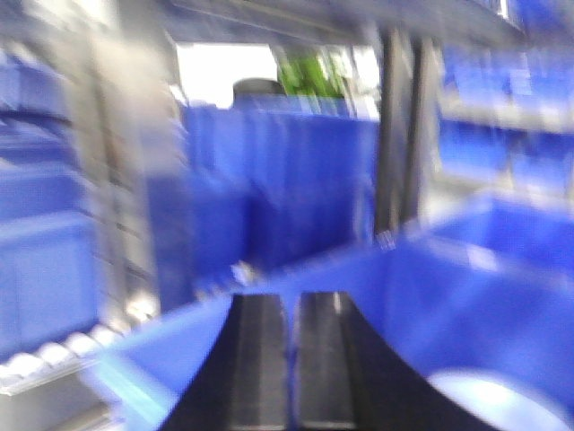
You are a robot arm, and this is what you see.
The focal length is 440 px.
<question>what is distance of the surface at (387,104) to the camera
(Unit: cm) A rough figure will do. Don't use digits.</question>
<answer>Eighty-seven centimetres.</answer>
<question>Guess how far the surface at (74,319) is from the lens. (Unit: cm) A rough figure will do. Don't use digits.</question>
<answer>Sixty-two centimetres.</answer>
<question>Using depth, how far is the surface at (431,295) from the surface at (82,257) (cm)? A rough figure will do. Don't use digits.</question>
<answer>Forty-eight centimetres.</answer>
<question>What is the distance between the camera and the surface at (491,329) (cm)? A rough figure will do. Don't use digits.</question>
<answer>Fifty-six centimetres.</answer>
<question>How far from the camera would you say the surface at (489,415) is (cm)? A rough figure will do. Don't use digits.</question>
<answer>Forty-eight centimetres.</answer>
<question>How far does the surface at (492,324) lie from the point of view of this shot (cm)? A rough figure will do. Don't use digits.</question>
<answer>Fifty-five centimetres.</answer>
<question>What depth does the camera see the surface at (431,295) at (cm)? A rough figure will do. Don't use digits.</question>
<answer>Sixty-one centimetres.</answer>
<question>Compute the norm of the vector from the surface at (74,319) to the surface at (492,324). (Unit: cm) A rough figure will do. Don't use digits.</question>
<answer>Fifty-five centimetres.</answer>
